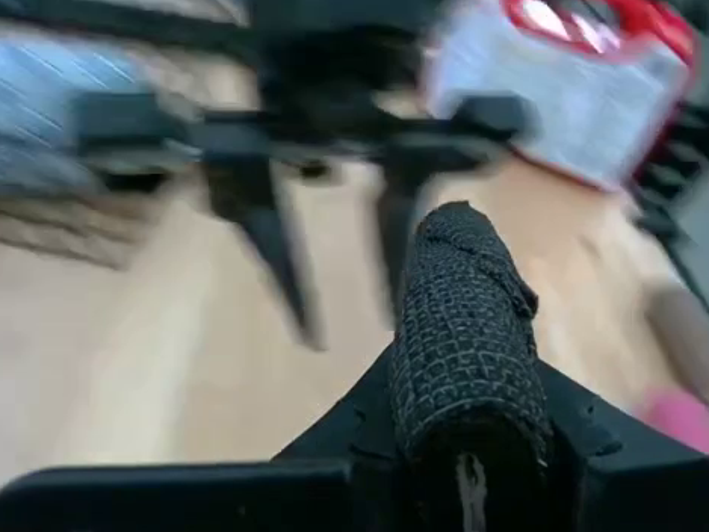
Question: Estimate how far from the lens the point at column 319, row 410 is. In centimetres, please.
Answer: 29.9

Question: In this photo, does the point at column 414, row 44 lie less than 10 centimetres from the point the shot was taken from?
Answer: no

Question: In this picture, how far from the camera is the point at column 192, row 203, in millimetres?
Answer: 411

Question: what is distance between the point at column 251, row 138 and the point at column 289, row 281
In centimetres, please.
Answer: 5.5

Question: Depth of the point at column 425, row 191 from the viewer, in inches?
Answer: 7.9

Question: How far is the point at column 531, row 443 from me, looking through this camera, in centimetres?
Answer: 6.1

